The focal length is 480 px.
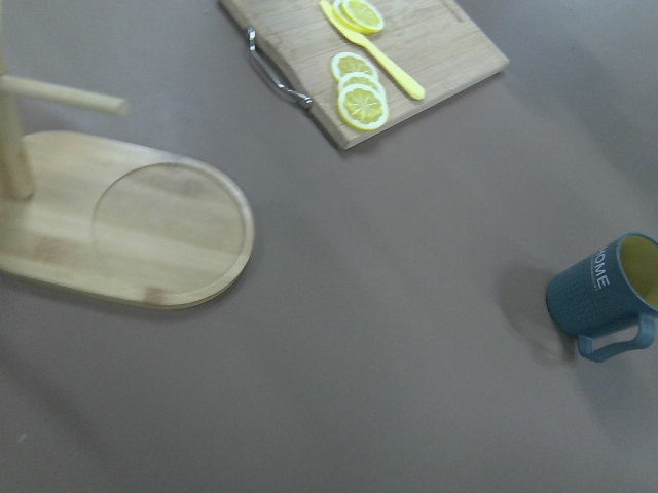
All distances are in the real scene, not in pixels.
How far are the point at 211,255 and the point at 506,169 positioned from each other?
38.3cm

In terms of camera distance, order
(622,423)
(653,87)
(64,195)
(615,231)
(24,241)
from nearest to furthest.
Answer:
(24,241) → (64,195) → (622,423) → (615,231) → (653,87)

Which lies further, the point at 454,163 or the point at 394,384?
the point at 454,163

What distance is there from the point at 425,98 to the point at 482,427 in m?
0.37

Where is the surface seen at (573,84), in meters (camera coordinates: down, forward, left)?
(-0.254, 0.735, -0.375)

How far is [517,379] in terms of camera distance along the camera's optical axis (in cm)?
45.4

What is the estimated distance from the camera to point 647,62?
86.1 cm

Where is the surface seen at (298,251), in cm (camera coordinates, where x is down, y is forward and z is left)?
(0.2, 43.5, 2.8)

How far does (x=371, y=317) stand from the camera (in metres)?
0.43

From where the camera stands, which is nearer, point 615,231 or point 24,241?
point 24,241

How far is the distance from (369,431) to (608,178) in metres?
0.51

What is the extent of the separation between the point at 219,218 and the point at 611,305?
365 mm

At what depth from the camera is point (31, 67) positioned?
42.6cm

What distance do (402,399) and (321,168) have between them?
236 mm

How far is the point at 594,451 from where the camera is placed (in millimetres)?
446

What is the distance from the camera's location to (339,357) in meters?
0.40

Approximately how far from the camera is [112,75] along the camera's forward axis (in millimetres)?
452

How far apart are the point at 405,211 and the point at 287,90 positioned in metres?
0.18

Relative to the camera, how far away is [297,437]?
0.36 metres

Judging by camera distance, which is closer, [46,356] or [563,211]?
[46,356]

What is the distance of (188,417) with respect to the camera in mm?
342

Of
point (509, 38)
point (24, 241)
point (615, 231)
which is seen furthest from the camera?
point (509, 38)

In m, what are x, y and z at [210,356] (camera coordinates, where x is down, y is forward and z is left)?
(0.082, 0.366, 0.091)
